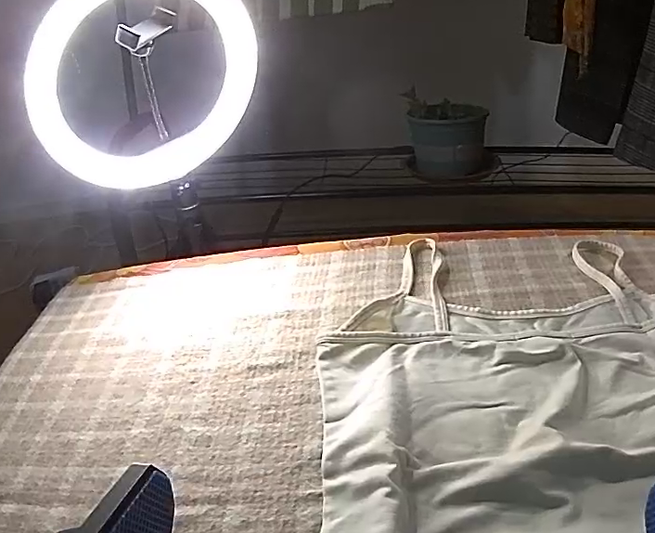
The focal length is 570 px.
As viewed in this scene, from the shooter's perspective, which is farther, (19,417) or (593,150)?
(593,150)

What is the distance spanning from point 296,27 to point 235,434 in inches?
50.45

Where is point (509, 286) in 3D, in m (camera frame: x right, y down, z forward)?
(0.174, 0.018, 0.525)

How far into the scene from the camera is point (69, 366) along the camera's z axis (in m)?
0.509

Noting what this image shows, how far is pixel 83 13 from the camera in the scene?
471 millimetres

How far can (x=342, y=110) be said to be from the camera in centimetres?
154.2

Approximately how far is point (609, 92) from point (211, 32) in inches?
28.36

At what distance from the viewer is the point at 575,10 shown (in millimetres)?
828

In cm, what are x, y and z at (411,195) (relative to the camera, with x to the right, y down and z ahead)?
(14.6, -12.6, 99.5)

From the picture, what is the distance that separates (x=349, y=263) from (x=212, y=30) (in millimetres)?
297

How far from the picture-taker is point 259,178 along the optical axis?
1138 millimetres

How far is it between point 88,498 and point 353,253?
373 mm

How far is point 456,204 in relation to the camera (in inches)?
39.04

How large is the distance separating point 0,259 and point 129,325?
1178mm

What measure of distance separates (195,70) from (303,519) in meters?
0.469

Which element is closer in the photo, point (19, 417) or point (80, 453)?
point (80, 453)

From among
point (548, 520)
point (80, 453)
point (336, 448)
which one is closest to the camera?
point (548, 520)

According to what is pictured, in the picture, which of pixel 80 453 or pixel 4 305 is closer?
pixel 80 453

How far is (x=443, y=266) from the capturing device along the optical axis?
1.889ft

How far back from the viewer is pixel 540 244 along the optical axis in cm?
59.4

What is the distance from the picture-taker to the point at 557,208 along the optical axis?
0.968 m

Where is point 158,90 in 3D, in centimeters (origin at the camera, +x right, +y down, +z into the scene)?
(-18.5, -19.0, 57.7)

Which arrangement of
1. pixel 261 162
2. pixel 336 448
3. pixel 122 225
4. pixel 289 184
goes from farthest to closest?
pixel 261 162 → pixel 289 184 → pixel 122 225 → pixel 336 448
